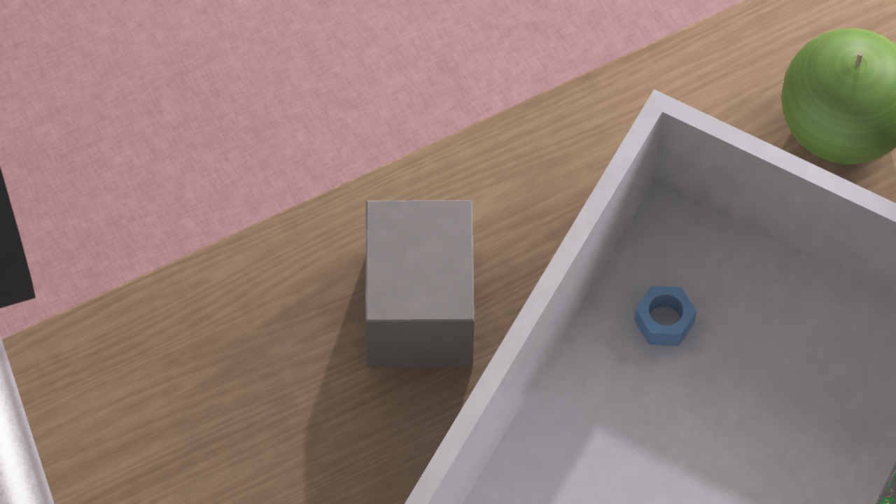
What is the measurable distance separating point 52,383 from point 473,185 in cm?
23.3

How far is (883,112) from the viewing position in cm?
153.5

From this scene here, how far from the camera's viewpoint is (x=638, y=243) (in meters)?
1.56

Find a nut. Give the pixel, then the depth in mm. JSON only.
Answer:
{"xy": [669, 300], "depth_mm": 1536}

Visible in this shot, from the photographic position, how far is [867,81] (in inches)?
60.39

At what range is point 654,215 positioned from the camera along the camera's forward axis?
156.6 centimetres

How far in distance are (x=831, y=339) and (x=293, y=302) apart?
0.27m

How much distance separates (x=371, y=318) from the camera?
1483 mm

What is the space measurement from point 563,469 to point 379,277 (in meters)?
0.13

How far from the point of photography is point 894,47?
5.096ft

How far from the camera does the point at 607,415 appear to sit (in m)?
1.52

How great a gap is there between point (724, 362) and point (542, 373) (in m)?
0.09

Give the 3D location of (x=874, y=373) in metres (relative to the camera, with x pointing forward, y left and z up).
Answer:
(1.527, -0.208, -0.059)

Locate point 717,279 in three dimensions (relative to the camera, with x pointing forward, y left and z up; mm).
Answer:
(1550, -133, -14)

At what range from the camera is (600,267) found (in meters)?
1.55
